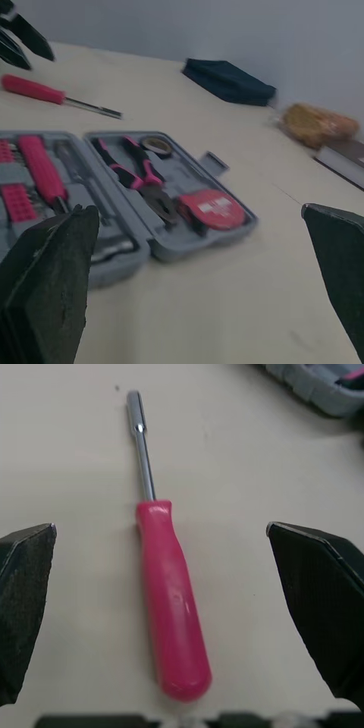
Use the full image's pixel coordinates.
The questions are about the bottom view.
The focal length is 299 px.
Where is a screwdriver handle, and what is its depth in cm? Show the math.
Pixel: (171, 607)
Edge pixels: (145, 501), (190, 701)
Span in the image = √((190 − 145)² + (701 − 501)²) = 205 px
Physical span ≈ 9.5 cm
Distance = focal length × physical span / span in the image = 299 × 9.5 / 205 = 13.9 cm
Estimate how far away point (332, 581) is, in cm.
6.7
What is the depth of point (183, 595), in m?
0.13
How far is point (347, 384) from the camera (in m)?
0.19
